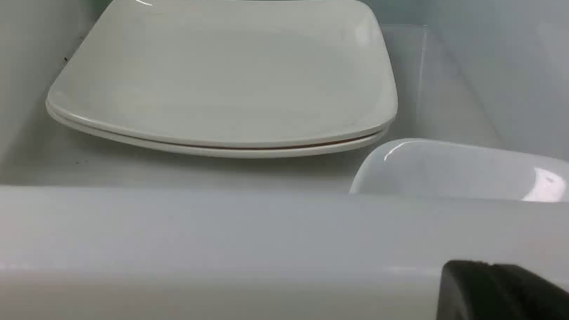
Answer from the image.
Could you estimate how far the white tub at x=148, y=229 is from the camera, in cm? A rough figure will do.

Close to 15 centimetres.

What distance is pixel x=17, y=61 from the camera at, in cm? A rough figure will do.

42 centimetres, roughly.

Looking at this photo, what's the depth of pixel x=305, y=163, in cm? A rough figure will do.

It's about 41 centimetres away.

